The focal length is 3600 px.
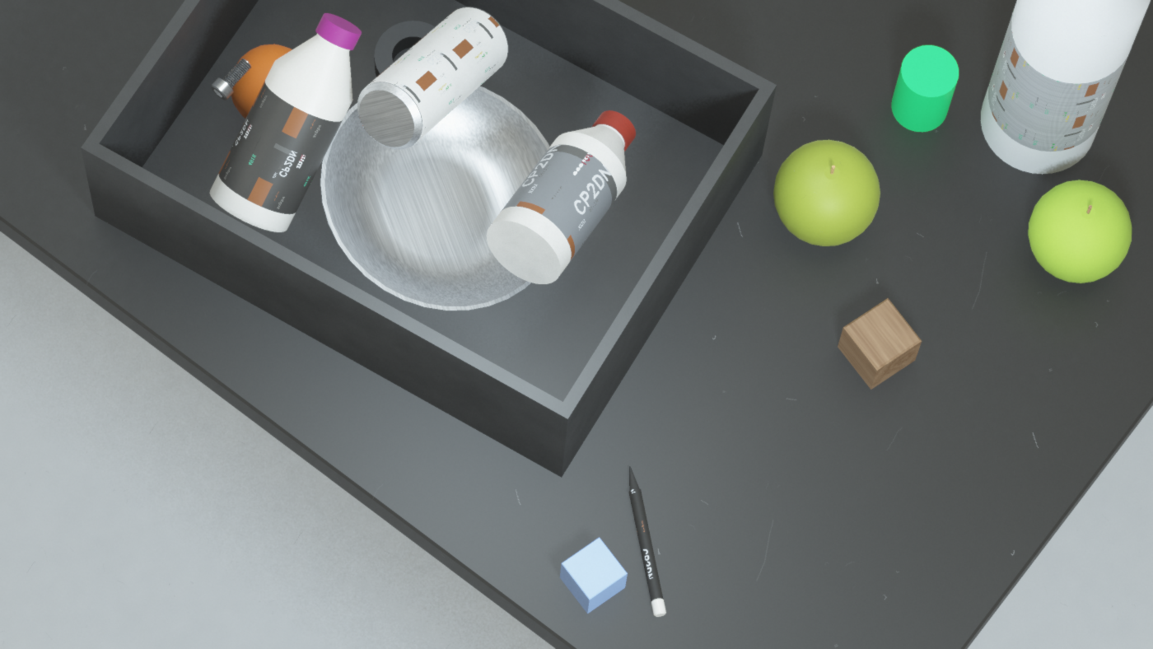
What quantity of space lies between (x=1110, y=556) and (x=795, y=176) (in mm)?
898

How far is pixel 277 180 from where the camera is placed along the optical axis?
256.1cm

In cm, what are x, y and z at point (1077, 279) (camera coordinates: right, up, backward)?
(36.8, 3.3, -264.6)

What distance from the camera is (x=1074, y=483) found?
8.597ft

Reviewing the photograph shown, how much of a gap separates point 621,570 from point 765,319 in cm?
23.7

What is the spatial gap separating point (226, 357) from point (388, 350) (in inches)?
5.29

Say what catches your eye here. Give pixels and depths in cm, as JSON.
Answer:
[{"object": "can", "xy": [432, 78], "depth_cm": 255.0}, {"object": "block", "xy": [879, 343], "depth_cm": 261.1}]

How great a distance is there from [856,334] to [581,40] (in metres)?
0.306

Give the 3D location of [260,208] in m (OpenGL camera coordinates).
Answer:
(-0.225, 0.082, -2.567)

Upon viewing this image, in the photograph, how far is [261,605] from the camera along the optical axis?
10.970 ft

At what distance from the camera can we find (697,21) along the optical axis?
2.750 m

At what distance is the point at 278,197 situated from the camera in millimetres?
2567

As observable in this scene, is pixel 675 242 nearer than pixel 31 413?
Yes

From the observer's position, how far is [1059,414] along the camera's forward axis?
2.640m

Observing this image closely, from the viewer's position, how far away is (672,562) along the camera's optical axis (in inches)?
101.79

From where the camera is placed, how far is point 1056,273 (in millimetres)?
2647

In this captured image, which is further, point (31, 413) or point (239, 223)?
point (31, 413)

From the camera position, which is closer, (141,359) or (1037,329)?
(1037,329)
